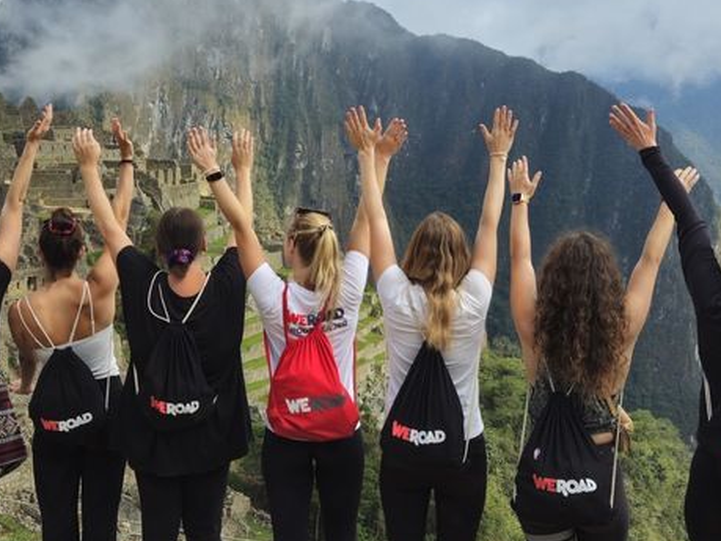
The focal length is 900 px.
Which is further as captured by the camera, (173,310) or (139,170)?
(139,170)

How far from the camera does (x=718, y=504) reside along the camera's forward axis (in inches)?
128

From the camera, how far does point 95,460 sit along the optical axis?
4.31 m

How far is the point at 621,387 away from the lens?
146 inches

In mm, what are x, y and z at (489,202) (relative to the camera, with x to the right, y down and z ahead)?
(569, -306, 3949)

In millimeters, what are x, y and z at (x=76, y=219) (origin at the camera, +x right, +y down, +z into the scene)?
(-1250, -229, 3934)

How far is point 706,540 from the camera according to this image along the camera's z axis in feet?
10.9

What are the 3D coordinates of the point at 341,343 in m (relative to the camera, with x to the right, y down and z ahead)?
(-0.08, 0.30, 3.74)

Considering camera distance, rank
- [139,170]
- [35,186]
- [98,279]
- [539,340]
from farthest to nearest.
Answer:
[139,170] → [35,186] → [98,279] → [539,340]

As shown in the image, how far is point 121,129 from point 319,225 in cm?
118

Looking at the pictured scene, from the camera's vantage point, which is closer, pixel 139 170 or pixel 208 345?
pixel 208 345

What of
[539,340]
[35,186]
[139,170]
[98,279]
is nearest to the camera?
[539,340]

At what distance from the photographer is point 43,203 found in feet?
86.2

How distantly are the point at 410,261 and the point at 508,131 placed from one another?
86cm

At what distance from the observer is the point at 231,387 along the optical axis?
3924 millimetres

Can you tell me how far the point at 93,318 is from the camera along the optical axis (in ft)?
13.6

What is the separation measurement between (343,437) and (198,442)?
62 cm

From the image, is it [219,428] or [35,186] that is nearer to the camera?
[219,428]

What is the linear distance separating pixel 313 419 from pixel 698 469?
4.81 feet

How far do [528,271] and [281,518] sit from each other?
147 cm

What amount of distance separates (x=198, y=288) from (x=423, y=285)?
3.14 ft

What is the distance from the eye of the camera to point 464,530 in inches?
145

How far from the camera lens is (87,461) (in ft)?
14.2
